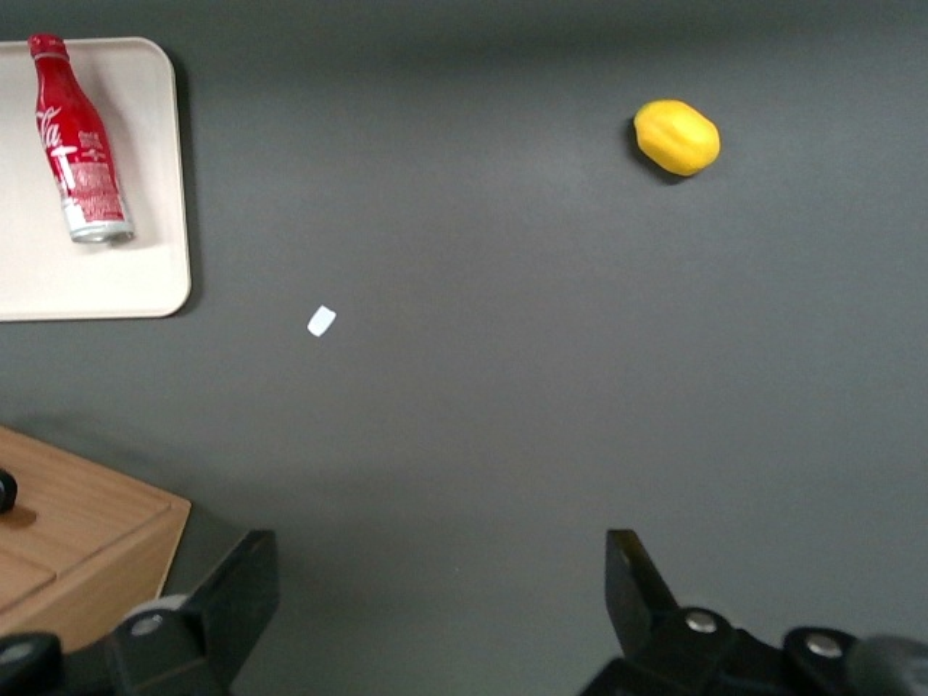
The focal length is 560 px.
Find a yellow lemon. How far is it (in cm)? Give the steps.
Location: (677, 137)
Edges: (638, 108), (711, 163)
Apparent size = sqrt((711 - 638)^2 + (163 - 108)^2) = 91 px
Real size ≈ 8.2 cm
Distance = focal length * real size / apparent size = 560 * 8.2 / 91 = 50.5 cm
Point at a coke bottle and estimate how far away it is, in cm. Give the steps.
Location: (77, 141)
Edges: (41, 33), (106, 239)
Apparent size = sqrt((106 - 41)^2 + (239 - 33)^2) = 216 px
Real size ≈ 19.1 cm
Distance = focal length * real size / apparent size = 560 * 19.1 / 216 = 49.5 cm
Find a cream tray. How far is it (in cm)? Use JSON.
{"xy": [138, 267], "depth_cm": 56.2}
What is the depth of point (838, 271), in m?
0.54
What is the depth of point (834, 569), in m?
0.57
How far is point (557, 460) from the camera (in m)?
0.57
